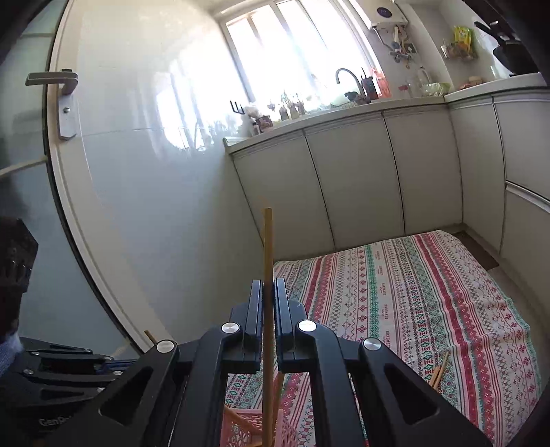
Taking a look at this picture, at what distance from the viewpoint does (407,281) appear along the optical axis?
0.39 m

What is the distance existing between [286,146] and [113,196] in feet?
2.61

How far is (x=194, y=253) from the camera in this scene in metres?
0.70

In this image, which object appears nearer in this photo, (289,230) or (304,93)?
(289,230)

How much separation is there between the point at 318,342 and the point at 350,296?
1.347ft

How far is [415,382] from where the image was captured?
0.04m

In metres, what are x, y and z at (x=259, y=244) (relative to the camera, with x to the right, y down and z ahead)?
(-0.054, 0.072, 1.185)

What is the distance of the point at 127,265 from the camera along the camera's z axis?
333 mm

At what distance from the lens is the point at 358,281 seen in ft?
1.53

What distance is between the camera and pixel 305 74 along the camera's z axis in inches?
50.66

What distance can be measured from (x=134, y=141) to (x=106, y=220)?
0.34 meters

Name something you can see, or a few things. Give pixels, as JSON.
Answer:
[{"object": "handle", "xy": [52, 79]}, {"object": "pink basket", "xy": [241, 426]}, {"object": "chopstick", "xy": [267, 241]}]

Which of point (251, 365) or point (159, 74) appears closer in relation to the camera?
point (251, 365)

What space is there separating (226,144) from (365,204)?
2.554ft

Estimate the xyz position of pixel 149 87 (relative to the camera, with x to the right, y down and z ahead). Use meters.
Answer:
(-0.445, -0.538, 0.553)

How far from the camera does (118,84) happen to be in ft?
1.39

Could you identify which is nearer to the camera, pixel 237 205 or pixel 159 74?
pixel 159 74

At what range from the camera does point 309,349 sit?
0.07 metres
